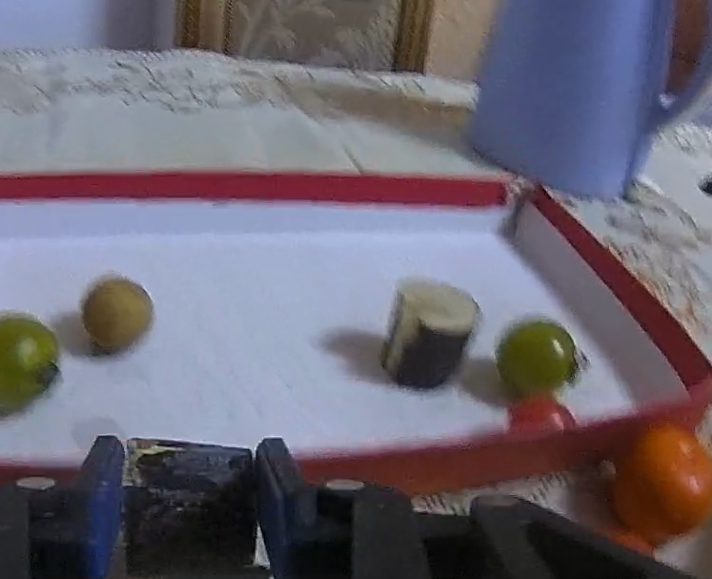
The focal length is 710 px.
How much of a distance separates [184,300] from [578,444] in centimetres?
17.2

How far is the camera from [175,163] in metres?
0.429

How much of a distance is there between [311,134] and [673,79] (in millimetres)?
1110

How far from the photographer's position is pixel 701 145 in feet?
2.588

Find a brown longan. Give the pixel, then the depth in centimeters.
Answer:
[116, 313], 24.9 centimeters

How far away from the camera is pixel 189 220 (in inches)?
13.51

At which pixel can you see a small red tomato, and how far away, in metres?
(539, 411), 0.252 metres

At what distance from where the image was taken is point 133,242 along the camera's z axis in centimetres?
33.1

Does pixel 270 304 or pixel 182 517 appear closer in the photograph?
pixel 182 517

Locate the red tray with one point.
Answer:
[308,463]

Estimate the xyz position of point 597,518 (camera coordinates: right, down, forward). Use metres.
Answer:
(0.092, 0.082, 0.243)

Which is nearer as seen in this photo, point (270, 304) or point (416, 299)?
point (416, 299)

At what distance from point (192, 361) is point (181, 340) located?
0.014 m

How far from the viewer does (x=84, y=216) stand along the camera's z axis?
32.1 cm

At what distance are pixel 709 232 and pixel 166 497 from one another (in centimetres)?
52.2

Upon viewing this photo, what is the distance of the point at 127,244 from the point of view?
0.328 metres

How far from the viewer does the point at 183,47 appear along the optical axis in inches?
34.22

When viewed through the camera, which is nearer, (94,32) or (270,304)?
(270,304)

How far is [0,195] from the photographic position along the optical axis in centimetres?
30.1

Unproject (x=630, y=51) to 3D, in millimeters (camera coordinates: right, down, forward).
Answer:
(212, -171, 482)
